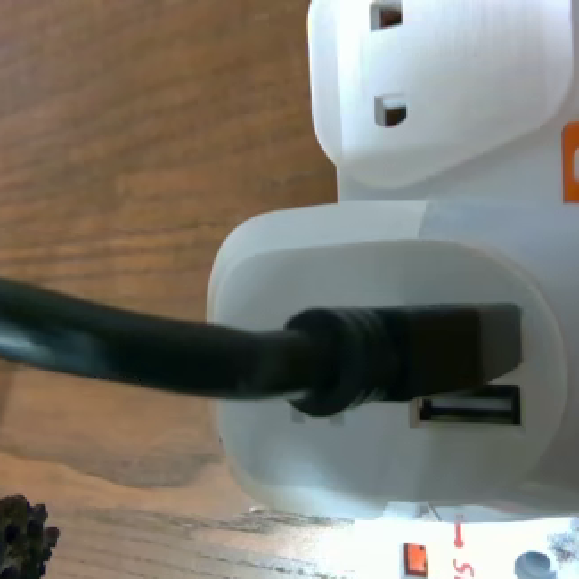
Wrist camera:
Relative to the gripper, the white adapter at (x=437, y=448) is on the right.
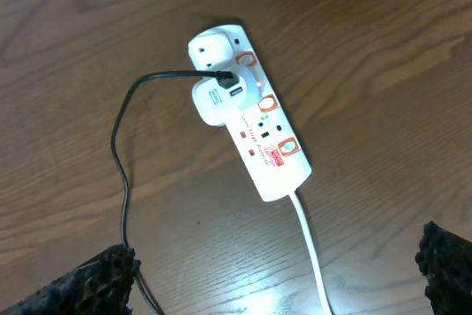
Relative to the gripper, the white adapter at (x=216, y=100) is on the left.
